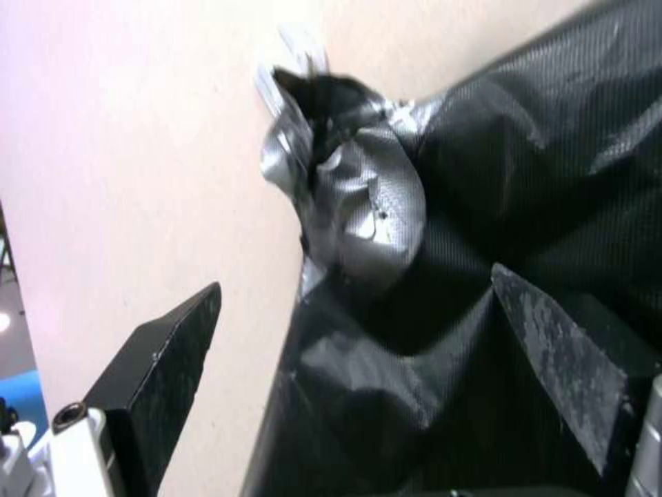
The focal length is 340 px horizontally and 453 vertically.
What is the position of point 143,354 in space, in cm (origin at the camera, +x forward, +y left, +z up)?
(8.6, 4.8, -2.0)

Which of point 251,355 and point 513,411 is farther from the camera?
point 251,355

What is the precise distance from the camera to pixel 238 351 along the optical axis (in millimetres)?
230

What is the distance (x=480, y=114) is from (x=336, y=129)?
2.40 inches

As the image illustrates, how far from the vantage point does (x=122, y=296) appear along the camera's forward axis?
0.324 metres

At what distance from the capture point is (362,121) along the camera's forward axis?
0.144 metres

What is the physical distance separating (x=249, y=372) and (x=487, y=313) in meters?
0.157

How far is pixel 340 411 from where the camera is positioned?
146mm

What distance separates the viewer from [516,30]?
130 millimetres

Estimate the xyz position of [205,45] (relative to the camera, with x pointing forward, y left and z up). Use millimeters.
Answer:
(230, 86, 106)

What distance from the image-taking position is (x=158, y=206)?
0.276m

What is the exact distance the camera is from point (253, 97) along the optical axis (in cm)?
20.7

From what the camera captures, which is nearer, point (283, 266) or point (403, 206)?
point (403, 206)

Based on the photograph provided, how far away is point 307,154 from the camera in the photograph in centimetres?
15.6

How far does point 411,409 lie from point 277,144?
104mm

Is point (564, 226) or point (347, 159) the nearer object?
point (564, 226)

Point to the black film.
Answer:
(483,173)

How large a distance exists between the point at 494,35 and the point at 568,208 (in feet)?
0.204
